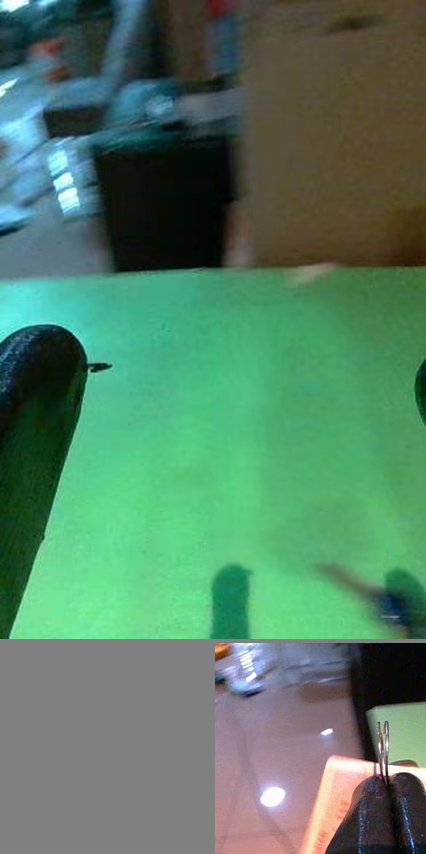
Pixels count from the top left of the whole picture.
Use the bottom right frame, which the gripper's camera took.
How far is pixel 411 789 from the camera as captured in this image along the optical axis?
7.4cm

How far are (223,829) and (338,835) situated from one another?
3.266 feet

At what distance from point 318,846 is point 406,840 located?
0.257 ft

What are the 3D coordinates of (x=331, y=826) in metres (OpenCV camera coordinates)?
(0.005, 0.035, 0.126)

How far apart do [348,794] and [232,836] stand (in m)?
0.918

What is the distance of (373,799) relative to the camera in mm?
72

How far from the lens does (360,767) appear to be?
0.109 m

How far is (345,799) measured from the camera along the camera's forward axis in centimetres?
11.9

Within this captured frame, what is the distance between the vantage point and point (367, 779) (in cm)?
9.1

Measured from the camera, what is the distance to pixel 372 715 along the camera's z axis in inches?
20.01

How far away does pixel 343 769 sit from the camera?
0.373ft

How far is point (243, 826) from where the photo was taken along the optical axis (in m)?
0.973

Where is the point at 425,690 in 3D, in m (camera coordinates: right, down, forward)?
(0.340, -0.191, 0.900)
